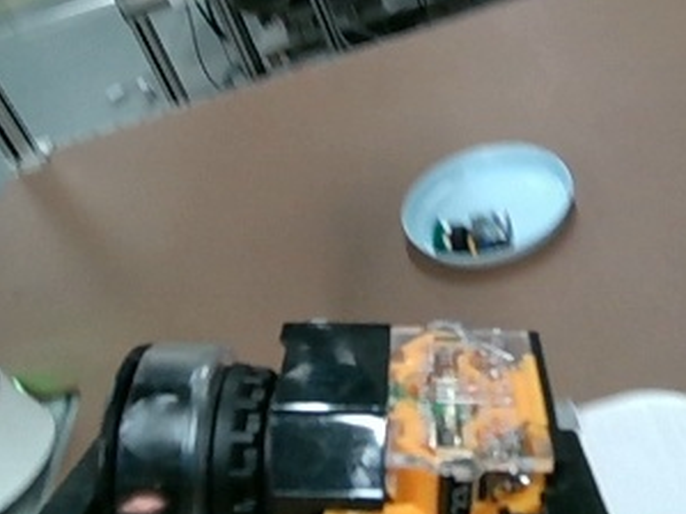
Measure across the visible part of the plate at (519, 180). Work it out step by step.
Actual span ≈ 18.2 cm
Opposite edges: (407, 232), (573, 177)
Apparent span = √((573 − 407)² + (232 − 177)²) = 175 px
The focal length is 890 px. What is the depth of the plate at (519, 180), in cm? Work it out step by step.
Depth = focal length × actual span / apparent span = 890 × 18.2 / 175 = 92.6 cm
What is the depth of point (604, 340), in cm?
76.5
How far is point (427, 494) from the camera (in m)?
0.122
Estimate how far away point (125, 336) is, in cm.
96.3
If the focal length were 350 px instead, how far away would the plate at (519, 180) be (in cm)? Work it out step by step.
Depth = focal length × actual span / apparent span = 350 × 18.2 / 175 = 36.4 cm
